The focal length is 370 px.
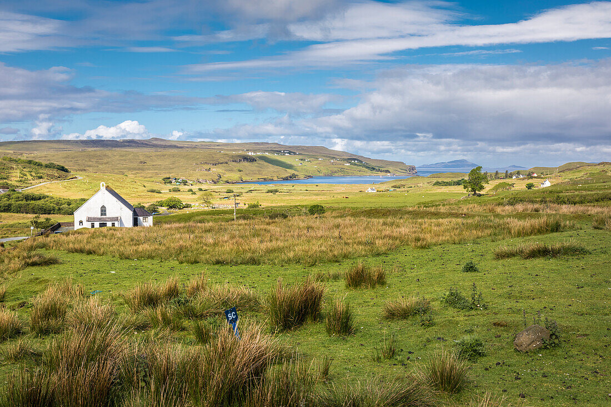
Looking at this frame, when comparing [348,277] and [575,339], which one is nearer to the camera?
[575,339]

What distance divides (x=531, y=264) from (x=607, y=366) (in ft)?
19.9

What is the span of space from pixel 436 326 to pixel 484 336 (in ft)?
3.01

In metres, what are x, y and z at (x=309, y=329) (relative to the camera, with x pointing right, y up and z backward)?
(0.07, -2.38, -7.06)

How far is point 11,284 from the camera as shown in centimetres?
1230

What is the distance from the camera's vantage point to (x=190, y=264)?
1634cm

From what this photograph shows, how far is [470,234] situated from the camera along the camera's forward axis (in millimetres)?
19109

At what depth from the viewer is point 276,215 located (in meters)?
55.4

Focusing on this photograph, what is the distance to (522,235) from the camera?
16.8 meters

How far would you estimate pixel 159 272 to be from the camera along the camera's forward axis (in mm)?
14234

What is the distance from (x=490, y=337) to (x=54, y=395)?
18.9 ft

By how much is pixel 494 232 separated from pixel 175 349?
17.9 meters

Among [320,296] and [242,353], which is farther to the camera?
[320,296]

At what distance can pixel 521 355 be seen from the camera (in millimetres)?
5086

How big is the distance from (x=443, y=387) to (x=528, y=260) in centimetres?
813

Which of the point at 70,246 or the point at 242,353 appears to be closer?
the point at 242,353

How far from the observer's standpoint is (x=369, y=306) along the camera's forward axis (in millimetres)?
8352

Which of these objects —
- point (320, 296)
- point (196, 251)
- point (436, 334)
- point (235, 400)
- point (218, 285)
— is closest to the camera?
point (235, 400)

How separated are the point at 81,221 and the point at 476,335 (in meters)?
65.2

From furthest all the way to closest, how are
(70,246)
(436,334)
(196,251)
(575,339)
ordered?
(70,246) → (196,251) → (436,334) → (575,339)

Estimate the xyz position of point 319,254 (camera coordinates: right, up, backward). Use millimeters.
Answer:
(610, -2200, -16078)

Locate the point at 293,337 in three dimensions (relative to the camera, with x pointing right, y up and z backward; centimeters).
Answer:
(-21, -237, -659)

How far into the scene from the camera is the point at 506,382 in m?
4.43
